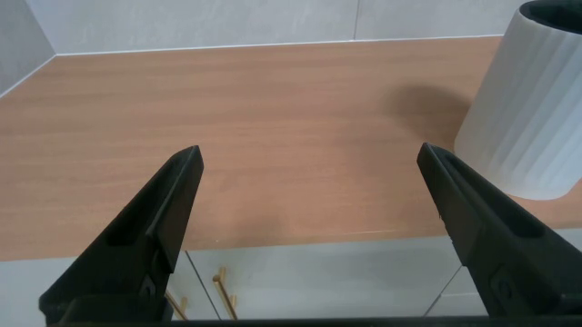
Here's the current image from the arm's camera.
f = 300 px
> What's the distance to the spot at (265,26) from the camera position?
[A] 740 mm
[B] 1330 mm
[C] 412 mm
A
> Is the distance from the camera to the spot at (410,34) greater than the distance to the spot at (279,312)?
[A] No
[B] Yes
B
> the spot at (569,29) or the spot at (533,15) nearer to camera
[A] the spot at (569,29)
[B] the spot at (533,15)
A
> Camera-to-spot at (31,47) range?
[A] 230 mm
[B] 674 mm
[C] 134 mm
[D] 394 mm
B
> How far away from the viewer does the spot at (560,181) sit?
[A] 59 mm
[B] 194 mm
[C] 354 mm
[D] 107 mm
C
